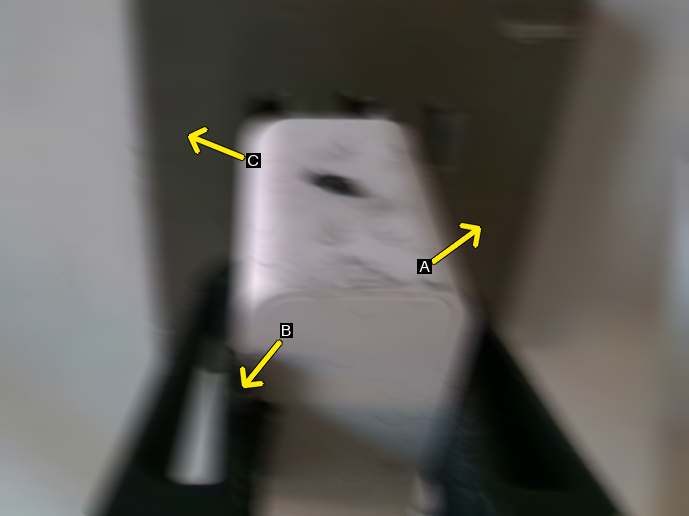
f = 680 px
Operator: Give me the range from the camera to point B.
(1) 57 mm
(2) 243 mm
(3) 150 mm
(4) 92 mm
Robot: 4
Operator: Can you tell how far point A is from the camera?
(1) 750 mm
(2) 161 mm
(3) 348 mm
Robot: 2
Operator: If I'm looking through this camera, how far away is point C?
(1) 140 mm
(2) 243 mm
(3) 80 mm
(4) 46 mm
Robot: 1
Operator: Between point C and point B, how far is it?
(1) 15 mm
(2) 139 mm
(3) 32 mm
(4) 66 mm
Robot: 4
